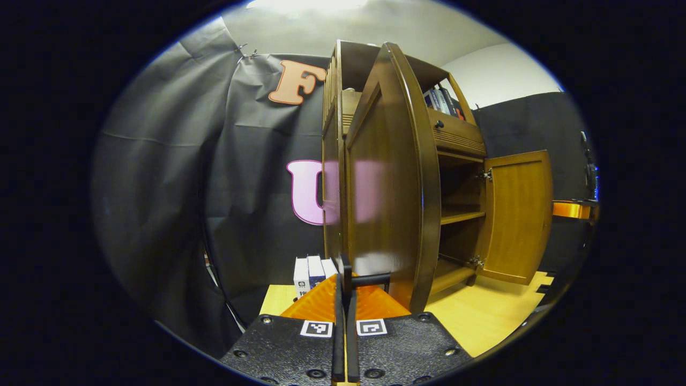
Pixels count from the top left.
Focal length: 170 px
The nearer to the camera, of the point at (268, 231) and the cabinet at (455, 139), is the cabinet at (455, 139).
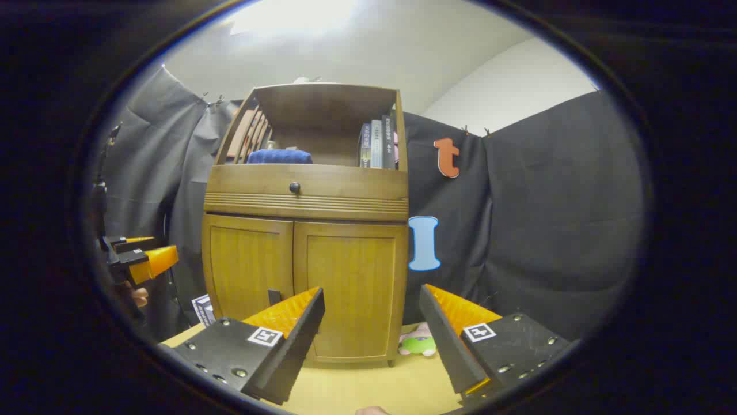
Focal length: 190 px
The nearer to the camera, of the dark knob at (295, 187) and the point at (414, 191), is the dark knob at (295, 187).
